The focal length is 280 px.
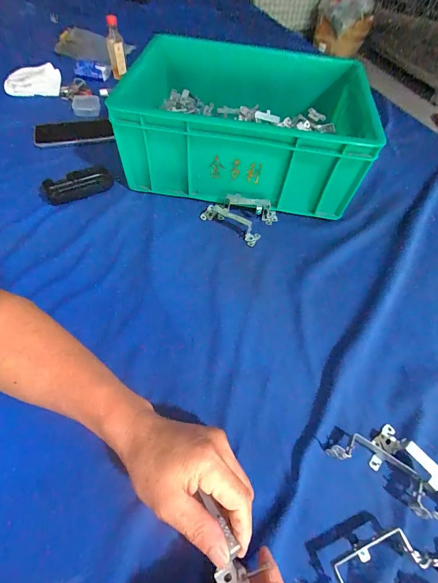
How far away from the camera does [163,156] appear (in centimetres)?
45.7

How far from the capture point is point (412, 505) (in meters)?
0.280

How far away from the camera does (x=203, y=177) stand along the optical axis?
48.4cm

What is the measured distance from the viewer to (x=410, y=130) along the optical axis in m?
0.680

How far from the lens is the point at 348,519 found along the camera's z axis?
281mm

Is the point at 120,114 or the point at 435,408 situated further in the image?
the point at 120,114

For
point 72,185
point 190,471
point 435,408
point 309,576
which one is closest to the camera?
point 190,471

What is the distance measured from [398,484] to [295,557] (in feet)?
0.423

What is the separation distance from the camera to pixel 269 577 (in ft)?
0.725

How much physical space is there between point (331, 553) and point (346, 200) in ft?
1.536

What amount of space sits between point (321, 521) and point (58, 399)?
285 millimetres

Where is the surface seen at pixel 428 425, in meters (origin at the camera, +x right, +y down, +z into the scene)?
(0.244, 0.156, 0.332)

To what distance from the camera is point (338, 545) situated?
0.881 ft

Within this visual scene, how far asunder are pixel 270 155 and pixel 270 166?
0.021 m

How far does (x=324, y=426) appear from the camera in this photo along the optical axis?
31.9 centimetres

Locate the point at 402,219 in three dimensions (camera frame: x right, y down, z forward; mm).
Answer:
(337, -134, 525)

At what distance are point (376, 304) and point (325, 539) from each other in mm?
285

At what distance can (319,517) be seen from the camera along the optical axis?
0.917ft

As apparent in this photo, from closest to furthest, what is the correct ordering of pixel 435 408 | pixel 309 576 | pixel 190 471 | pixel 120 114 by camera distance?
pixel 190 471 → pixel 309 576 → pixel 435 408 → pixel 120 114

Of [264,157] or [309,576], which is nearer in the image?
[309,576]

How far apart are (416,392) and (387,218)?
0.319 metres

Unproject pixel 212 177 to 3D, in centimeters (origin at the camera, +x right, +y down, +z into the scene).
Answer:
(-1.2, -19.3, 48.4)

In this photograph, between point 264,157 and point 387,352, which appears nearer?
point 387,352
